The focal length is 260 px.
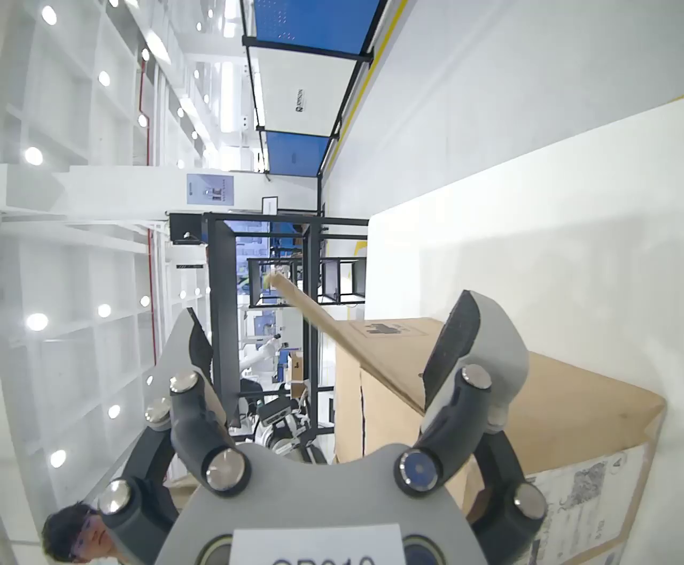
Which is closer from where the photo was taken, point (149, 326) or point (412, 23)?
point (412, 23)

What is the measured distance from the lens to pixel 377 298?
70.2 centimetres

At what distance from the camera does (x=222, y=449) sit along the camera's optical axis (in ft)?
0.202

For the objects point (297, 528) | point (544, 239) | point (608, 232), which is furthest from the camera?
point (544, 239)

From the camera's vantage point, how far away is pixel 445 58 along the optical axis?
4.467ft

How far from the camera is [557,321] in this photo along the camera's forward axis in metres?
0.228

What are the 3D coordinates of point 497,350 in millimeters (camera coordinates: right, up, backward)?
(47, -25, -77)

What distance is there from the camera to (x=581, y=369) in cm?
20.4

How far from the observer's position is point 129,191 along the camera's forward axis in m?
3.073

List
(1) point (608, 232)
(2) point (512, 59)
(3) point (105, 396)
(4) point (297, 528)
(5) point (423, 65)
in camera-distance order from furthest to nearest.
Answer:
(3) point (105, 396) > (5) point (423, 65) > (2) point (512, 59) > (1) point (608, 232) > (4) point (297, 528)

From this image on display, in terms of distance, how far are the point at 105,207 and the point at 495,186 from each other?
13.590 ft

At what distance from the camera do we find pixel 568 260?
218 mm

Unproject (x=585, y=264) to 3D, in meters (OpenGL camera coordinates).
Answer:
(0.200, 0.003, -0.203)

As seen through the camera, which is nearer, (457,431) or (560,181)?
(457,431)

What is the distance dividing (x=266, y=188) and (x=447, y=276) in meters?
3.469

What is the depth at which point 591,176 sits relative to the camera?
0.644ft

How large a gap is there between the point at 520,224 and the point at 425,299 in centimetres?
22.9

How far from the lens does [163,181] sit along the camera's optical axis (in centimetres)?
317.5

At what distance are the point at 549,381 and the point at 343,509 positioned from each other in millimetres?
213

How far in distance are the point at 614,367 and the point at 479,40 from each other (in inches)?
59.56

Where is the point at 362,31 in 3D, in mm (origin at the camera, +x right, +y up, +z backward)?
(174, 1973, -2079)

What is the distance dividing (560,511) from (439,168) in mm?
1517
